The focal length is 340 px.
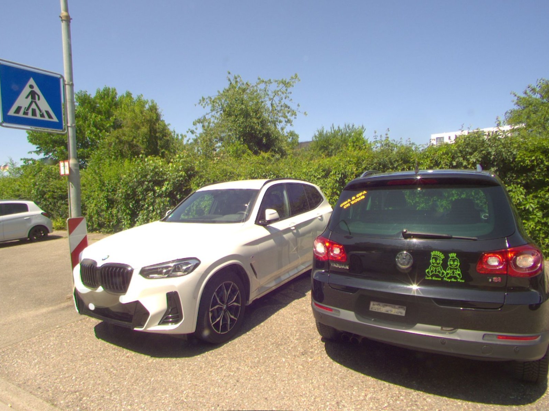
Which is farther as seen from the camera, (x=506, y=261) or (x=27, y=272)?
(x=27, y=272)

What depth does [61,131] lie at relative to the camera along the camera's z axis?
4833 mm

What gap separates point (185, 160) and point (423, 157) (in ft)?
22.7

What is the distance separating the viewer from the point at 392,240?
98.1 inches

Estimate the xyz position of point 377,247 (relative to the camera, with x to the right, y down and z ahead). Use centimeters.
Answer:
(77, 31, 258)

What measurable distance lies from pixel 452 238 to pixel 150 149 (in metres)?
16.0

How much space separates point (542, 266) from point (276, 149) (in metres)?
14.2

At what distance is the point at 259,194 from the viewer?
187 inches

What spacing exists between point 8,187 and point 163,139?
880 centimetres

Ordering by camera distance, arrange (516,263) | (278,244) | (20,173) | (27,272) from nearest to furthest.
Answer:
1. (516,263)
2. (278,244)
3. (27,272)
4. (20,173)

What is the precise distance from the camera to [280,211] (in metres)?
4.77

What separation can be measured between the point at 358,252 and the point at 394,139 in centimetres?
594

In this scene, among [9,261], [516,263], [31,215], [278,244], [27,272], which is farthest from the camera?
[31,215]

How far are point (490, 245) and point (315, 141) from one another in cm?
2747

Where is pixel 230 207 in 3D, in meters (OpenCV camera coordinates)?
(-0.75, 0.03, 5.60)

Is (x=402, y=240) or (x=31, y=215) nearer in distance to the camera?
(x=402, y=240)

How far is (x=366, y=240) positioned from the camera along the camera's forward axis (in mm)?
2552

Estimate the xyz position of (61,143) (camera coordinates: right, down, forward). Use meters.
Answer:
(-15.46, -4.34, 23.77)

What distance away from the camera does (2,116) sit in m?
4.17

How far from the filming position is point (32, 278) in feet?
20.5

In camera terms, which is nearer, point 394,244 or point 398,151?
point 394,244

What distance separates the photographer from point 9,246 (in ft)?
33.1

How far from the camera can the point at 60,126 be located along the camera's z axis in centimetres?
467
